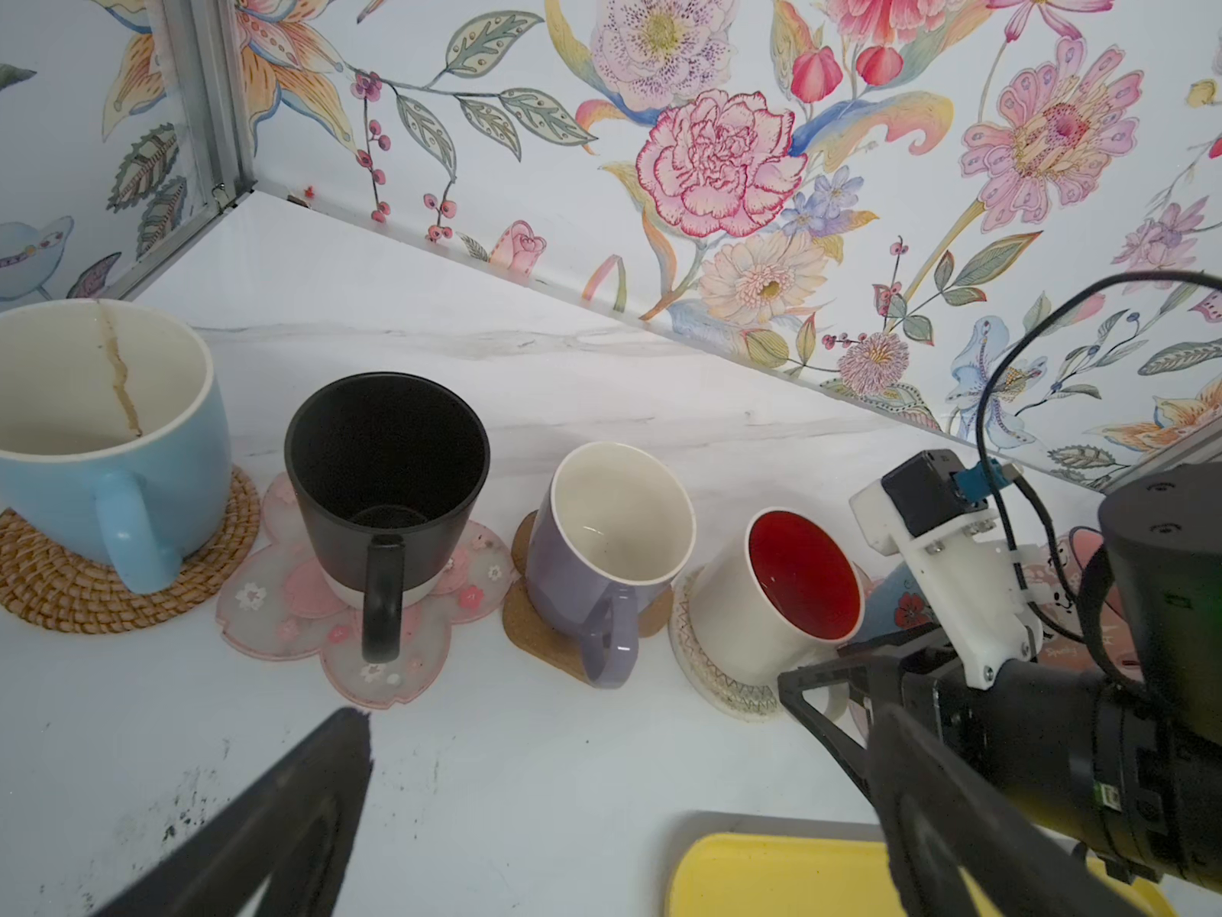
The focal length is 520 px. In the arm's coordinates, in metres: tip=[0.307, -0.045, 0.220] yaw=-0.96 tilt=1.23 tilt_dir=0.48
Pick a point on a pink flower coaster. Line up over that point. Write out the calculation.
Pink flower coaster: at (282, 616)
Going straight down, the gripper lands at: (459, 874)
Gap right in the image ≈ -0.112 m
Gap up in the image ≈ 0.100 m
Image right, in the arm's axes = (cos(yaw), sin(yaw)) = (cos(-0.96), sin(-0.96)) = (0.574, -0.819)
Image up, in the arm's axes = (-sin(yaw), cos(yaw)) = (0.819, 0.574)
Move = gap right × image right + gap up × image up = -0.112 × (0.574, -0.819) + 0.100 × (0.819, 0.574) = (0.018, 0.149) m
New position = tip + move = (0.307, -0.045) + (0.018, 0.149) = (0.325, 0.104) m
Length of the move = √(0.018² + 0.149²) = 0.150 m
Lined up to begin with (within 0.02 m)? 0.150 ≥ 0.02, so no
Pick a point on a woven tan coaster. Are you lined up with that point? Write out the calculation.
Woven tan coaster: at (53, 587)
Going straight down, the gripper lands at: (459, 874)
Gap right in the image ≈ -0.210 m
Gap up in the image ≈ 0.097 m
Image right, in the arm's axes = (cos(yaw), sin(yaw)) = (cos(-0.96), sin(-0.96)) = (0.574, -0.819)
Image up, in the arm's axes = (-sin(yaw), cos(yaw)) = (0.819, 0.574)
Move = gap right × image right + gap up × image up = -0.210 × (0.574, -0.819) + 0.097 × (0.819, 0.574) = (-0.041, 0.228) m
New position = tip + move = (0.307, -0.045) + (-0.041, 0.228) = (0.266, 0.183) m
Length of the move = √((-0.041)² + 0.228²) = 0.232 m
Lined up (within 0.02 m)? 0.232 ≥ 0.02, so no
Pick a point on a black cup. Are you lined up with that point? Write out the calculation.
Black cup: at (384, 437)
Going straight down, the gripper lands at: (459, 874)
Gap right in the image ≈ -0.083 m
Gap up in the image ≈ 0.173 m
Image right, in the arm's axes = (cos(yaw), sin(yaw)) = (cos(-0.96), sin(-0.96)) = (0.574, -0.819)
Image up, in the arm's axes = (-sin(yaw), cos(yaw)) = (0.819, 0.574)
Move = gap right × image right + gap up × image up = -0.083 × (0.574, -0.819) + 0.173 × (0.819, 0.574) = (0.094, 0.167) m
New position = tip + move = (0.307, -0.045) + (0.094, 0.167) = (0.401, 0.122) m
Length of the move = √(0.094² + 0.167²) = 0.192 m
Lined up (within 0.02 m)? 0.192 ≥ 0.02, so no
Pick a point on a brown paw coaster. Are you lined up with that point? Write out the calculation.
Brown paw coaster: at (537, 638)
Going straight down, the gripper lands at: (459, 874)
Gap right in the image ≈ 0.025 m
Gap up in the image ≈ 0.108 m
Image right, in the arm's axes = (cos(yaw), sin(yaw)) = (cos(-0.96), sin(-0.96)) = (0.574, -0.819)
Image up, in the arm's axes = (-sin(yaw), cos(yaw)) = (0.819, 0.574)
Move = gap right × image right + gap up × image up = 0.025 × (0.574, -0.819) + 0.108 × (0.819, 0.574) = (0.103, 0.042) m
New position = tip + move = (0.307, -0.045) + (0.103, 0.042) = (0.410, -0.003) m
Length of the move = √(0.103² + 0.042²) = 0.111 m
Lined up (within 0.02 m)? 0.111 ≥ 0.02, so no
